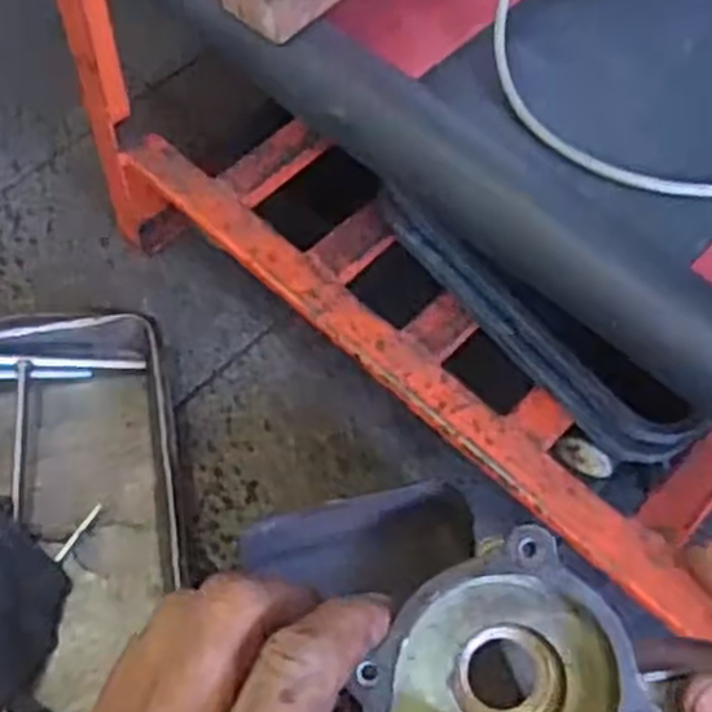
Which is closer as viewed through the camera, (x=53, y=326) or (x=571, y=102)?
(x=571, y=102)

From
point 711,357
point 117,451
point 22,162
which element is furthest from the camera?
point 22,162

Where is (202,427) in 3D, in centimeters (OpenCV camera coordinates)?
(-12.9, 6.0, 79.6)

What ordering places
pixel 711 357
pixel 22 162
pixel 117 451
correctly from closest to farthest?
1. pixel 711 357
2. pixel 117 451
3. pixel 22 162

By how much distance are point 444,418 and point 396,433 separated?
0.15 m

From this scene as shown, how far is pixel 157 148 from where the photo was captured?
75.6 centimetres

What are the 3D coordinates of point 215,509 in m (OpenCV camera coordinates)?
(-0.113, 0.122, 0.761)

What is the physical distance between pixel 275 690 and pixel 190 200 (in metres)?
0.54

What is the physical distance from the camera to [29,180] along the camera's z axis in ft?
3.00

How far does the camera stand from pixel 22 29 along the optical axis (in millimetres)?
1006

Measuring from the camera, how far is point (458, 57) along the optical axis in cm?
55.5

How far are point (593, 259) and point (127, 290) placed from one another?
509 mm

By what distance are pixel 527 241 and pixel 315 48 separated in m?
0.15

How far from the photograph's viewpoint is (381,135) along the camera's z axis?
1.642 ft

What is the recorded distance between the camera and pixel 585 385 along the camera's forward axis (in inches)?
23.15

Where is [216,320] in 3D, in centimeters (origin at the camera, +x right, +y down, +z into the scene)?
(-12.6, -3.2, 85.3)

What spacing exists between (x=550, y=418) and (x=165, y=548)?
306mm

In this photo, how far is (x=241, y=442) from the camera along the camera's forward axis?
0.80 metres

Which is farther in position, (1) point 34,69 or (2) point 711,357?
(1) point 34,69

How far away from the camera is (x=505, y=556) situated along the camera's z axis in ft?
0.91

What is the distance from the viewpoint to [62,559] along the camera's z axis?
72.9 centimetres

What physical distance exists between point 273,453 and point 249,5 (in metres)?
0.41

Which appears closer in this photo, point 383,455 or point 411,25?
point 411,25
